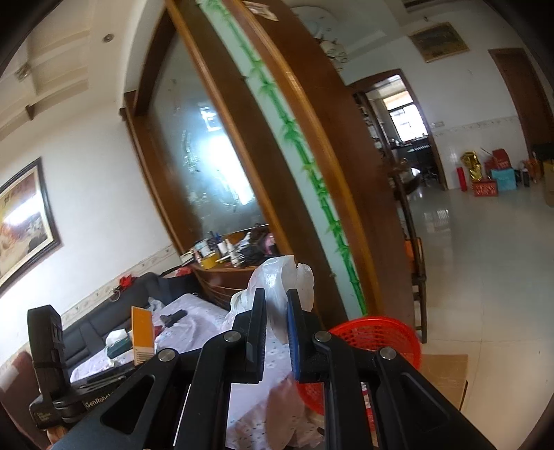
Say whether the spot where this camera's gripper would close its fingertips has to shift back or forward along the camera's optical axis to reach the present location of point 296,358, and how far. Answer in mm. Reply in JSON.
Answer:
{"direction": "back", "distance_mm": 59}

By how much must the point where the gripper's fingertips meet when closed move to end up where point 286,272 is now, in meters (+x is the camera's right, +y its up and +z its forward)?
(0.008, 0.015, 0.008)

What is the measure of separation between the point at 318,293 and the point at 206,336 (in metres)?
0.40

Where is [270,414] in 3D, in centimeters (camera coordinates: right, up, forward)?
(-0.4, -33.9, 31.0)

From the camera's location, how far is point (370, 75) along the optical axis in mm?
2636

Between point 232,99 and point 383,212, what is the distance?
555 mm

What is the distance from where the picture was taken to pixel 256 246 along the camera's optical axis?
787 mm

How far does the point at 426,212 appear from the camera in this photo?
2.43 metres

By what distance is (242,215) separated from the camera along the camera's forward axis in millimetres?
978

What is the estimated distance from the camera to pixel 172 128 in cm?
110.6

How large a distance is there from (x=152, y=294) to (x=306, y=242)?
155.1 cm

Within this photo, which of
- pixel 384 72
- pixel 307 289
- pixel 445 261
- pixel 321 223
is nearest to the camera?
pixel 307 289

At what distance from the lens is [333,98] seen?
1.399 ft

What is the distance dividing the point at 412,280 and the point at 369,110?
3729 mm

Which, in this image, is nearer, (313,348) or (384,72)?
(313,348)

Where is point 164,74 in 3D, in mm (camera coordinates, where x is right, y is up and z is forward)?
(-677, 1023, 890)

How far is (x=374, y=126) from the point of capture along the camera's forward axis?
3242 mm

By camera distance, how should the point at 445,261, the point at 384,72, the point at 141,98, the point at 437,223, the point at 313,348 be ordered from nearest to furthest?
the point at 313,348
the point at 141,98
the point at 445,261
the point at 437,223
the point at 384,72

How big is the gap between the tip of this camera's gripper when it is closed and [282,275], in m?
0.02

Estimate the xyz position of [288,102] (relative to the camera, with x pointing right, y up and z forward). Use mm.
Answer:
(33, 293, 387)

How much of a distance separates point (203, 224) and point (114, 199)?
1173 millimetres

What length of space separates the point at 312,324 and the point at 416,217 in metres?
3.09

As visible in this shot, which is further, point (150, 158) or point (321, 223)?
point (150, 158)

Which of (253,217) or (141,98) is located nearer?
(253,217)

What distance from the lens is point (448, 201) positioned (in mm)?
2323

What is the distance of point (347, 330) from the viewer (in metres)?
0.38

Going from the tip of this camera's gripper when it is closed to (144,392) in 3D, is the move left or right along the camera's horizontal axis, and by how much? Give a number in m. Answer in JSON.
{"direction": "left", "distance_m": 0.044}
